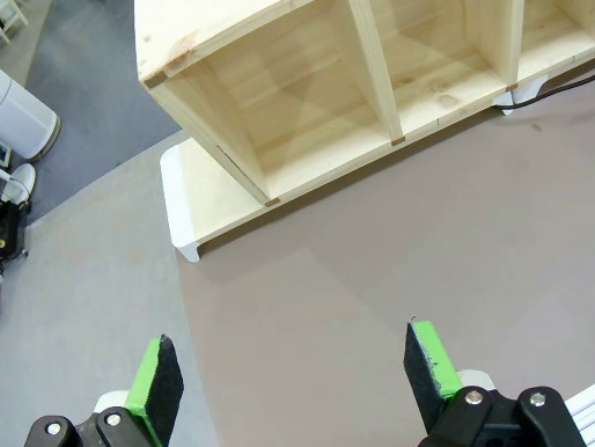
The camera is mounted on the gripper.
<question>How much distance separates the camera from the surface at (x=56, y=407) in meters?</question>
<answer>around 1.694 meters</answer>
<question>How much distance separates the camera from the surface at (x=509, y=305) in meters?</question>
<answer>around 0.477 meters</answer>
<question>How much distance separates the camera from the surface at (x=30, y=115) in meters?</question>
<answer>around 2.308 meters</answer>
<question>How much distance separates the camera from the surface at (x=355, y=312) in meters?</question>
<answer>around 0.545 meters</answer>
<question>How much distance separates the camera from the surface at (x=369, y=233) in meters?</question>
<answer>around 0.580 meters</answer>
<question>How much distance separates the camera from the surface at (x=34, y=214) in meters?</question>
<answer>around 2.295 meters</answer>
<question>Give me the range from the camera to the surface at (x=426, y=101). (in meters)</question>
<answer>around 0.545 meters</answer>
<question>Find the real distance, not the image one, between the surface at (x=56, y=407) and the surface at (x=34, y=214). (in meters)</question>
<answer>around 1.221 meters</answer>
